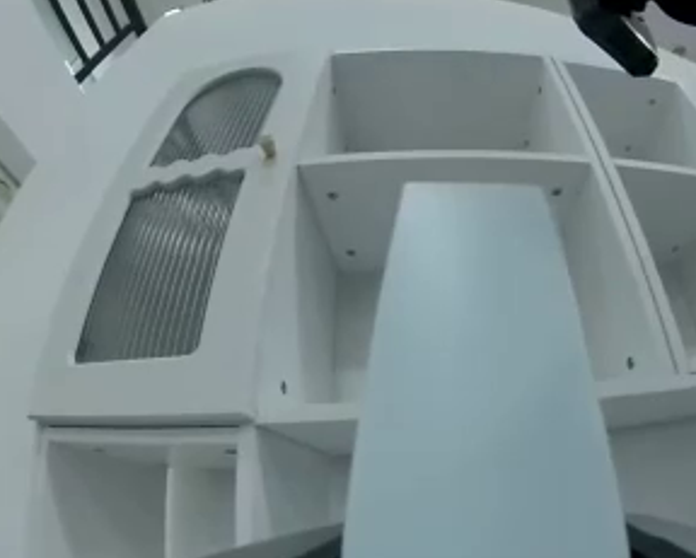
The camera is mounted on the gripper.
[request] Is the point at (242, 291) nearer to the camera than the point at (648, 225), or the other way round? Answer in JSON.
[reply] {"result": "point at (242, 291)"}
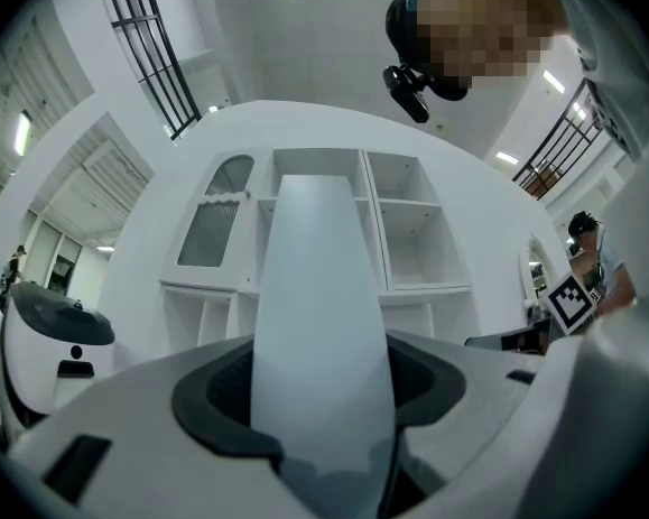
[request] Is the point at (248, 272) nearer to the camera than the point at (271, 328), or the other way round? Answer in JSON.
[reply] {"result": "point at (271, 328)"}
